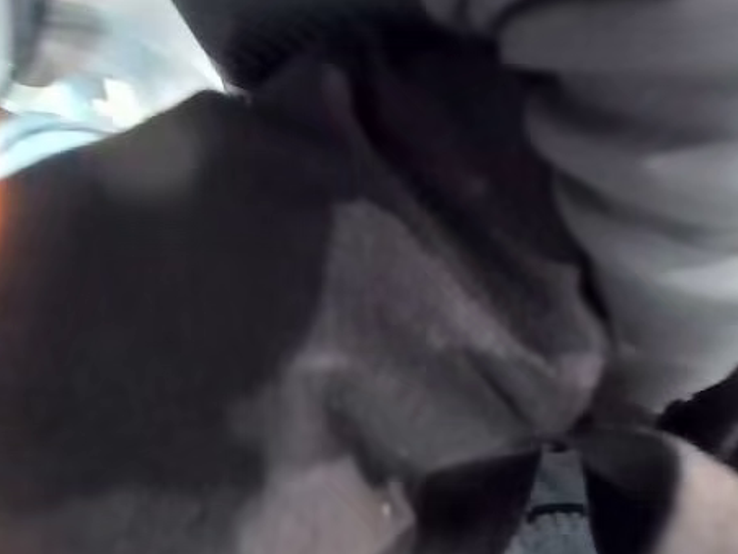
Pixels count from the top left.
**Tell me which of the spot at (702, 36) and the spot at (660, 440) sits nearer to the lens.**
The spot at (702, 36) is closer.

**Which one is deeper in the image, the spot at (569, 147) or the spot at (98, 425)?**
The spot at (98, 425) lies farther out.

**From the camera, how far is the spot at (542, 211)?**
Somewhere near 7.5 centimetres.

